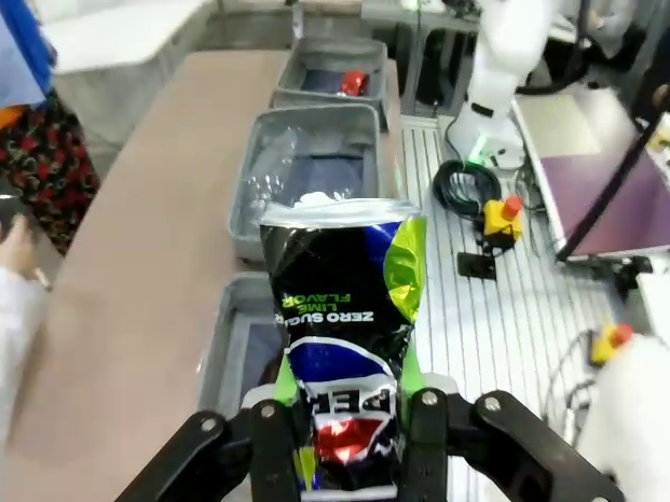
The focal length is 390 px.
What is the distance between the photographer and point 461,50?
6.471 feet

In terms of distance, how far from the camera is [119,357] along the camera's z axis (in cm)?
49.3

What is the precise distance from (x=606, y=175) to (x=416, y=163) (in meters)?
0.509

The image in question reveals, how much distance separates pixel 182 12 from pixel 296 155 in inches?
38.34

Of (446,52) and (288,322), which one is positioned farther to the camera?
(446,52)

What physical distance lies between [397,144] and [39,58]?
1.030 metres

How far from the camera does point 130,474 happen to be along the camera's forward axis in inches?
15.83

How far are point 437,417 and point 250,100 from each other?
87.4 centimetres

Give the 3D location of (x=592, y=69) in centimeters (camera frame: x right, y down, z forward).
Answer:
(167.3, -118.6, 195.1)

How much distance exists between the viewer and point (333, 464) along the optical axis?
11.2 cm

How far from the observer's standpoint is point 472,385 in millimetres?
640

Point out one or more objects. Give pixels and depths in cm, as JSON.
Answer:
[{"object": "black-and-blue can", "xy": [344, 316], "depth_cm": 11.3}, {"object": "basket", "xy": [313, 57], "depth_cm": 91.9}, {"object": "crushed red can", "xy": [354, 81], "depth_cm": 82.5}]

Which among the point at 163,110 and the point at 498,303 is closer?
the point at 498,303

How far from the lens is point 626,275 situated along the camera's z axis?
0.718 meters

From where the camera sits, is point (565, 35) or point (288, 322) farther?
point (565, 35)

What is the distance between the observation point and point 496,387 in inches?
25.04

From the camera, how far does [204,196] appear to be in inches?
26.37

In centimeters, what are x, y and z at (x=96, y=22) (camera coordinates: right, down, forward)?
(-97.6, -94.4, 119.1)
